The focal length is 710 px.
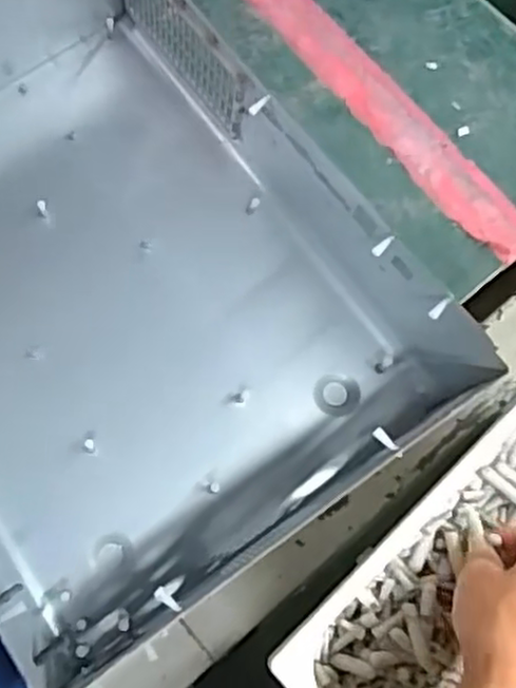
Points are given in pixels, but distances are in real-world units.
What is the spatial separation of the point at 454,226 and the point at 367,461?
0.201 m

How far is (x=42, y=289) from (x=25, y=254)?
0.111 ft

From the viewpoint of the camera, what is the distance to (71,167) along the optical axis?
562mm

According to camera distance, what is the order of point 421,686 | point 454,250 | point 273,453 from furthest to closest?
1. point 454,250
2. point 273,453
3. point 421,686

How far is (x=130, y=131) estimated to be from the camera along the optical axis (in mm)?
576

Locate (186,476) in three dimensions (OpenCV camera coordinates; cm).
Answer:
(-5.4, 9.5, 51.9)

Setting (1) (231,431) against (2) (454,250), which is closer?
(1) (231,431)

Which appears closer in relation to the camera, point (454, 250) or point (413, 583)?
point (413, 583)

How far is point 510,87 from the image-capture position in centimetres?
62.3

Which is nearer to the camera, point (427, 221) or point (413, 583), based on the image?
point (413, 583)

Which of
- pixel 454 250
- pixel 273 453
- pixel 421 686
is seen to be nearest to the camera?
pixel 421 686

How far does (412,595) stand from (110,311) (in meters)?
0.282

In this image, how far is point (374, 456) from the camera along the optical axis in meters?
0.535

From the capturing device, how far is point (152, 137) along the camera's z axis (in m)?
0.575

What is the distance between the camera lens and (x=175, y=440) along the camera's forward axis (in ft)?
1.720

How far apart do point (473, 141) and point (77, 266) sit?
1.111 feet

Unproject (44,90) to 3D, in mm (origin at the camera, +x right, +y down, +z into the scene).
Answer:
(-180, -216, 571)

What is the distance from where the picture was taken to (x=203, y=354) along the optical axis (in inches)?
21.20

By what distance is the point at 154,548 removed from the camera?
1.655ft

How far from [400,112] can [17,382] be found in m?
0.383

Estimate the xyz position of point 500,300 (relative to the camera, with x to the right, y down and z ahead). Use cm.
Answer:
(18.2, -3.6, 58.1)

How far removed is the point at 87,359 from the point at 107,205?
0.418ft

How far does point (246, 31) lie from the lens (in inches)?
24.22
